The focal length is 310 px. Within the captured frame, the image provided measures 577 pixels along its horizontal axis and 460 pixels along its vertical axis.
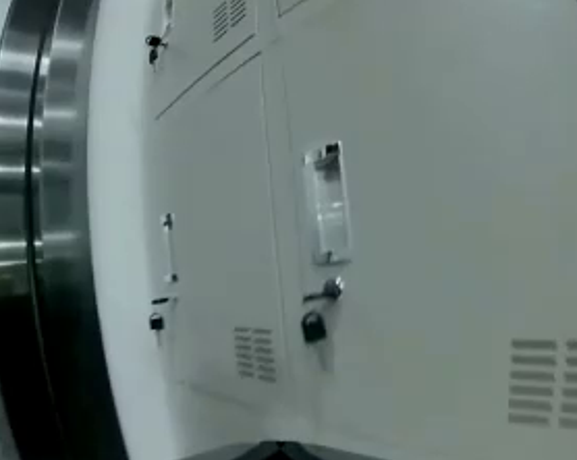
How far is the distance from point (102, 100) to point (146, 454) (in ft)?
2.096

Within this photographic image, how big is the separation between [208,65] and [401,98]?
0.986ft

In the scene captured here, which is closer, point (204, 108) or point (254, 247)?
point (254, 247)

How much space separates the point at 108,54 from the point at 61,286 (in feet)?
1.450

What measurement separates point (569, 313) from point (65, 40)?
76.1cm

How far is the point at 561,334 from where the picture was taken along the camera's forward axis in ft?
0.503

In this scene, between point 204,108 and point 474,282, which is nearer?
point 474,282

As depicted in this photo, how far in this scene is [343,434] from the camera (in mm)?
254

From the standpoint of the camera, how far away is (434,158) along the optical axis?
221mm

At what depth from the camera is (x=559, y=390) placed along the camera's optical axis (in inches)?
5.80

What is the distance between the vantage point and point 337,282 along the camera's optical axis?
27.0 centimetres

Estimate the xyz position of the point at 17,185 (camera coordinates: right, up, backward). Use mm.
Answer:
(-410, 85, -400)

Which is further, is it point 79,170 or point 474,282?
point 79,170

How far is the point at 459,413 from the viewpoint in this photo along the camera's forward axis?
7.47 inches

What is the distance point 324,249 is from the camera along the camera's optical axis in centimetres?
28.2

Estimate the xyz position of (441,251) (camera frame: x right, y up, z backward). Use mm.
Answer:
(110, -13, -213)

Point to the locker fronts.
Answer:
(459, 243)

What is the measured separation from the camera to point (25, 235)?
398mm
